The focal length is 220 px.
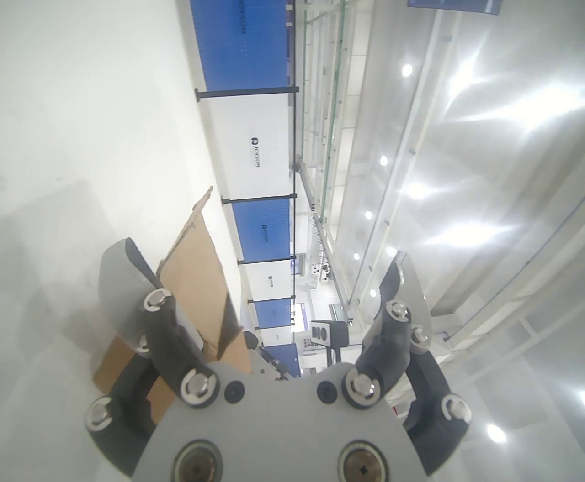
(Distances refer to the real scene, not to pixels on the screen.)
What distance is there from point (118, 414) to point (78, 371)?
0.098 m

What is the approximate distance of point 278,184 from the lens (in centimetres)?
330.8

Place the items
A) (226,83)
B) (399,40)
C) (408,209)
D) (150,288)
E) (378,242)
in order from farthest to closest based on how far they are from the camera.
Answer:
(378,242) > (408,209) > (399,40) > (226,83) > (150,288)

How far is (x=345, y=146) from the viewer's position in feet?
18.836

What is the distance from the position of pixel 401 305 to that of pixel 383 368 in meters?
0.029

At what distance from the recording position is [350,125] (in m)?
5.271

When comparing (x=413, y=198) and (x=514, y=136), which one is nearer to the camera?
(x=514, y=136)

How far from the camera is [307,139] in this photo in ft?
19.543

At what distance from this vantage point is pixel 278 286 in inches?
188.97

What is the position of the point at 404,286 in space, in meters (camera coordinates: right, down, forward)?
(0.056, 0.021, 0.099)

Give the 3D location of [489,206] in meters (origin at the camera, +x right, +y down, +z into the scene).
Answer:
(3.691, -0.609, 3.723)

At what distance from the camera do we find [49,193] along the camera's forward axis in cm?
11.5

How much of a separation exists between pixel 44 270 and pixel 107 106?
14.1 cm

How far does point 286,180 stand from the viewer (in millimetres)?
3286

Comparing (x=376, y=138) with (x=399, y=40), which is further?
(x=376, y=138)

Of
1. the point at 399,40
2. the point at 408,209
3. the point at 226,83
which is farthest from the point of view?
the point at 408,209

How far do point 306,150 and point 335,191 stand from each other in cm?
148.3

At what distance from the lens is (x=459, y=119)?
3.547 m

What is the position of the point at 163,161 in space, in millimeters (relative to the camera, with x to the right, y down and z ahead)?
(-150, -99, 268)

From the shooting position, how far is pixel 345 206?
6489 mm

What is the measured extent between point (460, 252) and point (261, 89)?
4.853m

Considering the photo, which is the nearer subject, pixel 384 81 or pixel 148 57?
pixel 148 57

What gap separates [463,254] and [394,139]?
2.804m
